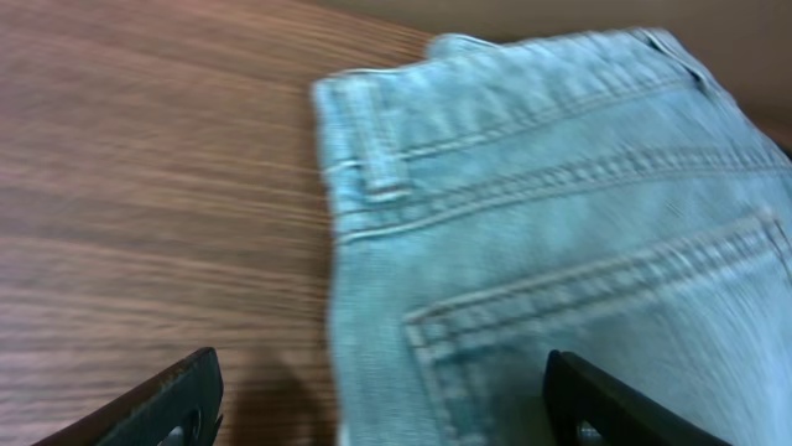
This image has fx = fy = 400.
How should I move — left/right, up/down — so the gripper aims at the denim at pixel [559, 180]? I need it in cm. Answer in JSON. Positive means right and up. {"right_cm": 5.5, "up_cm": 2.9}
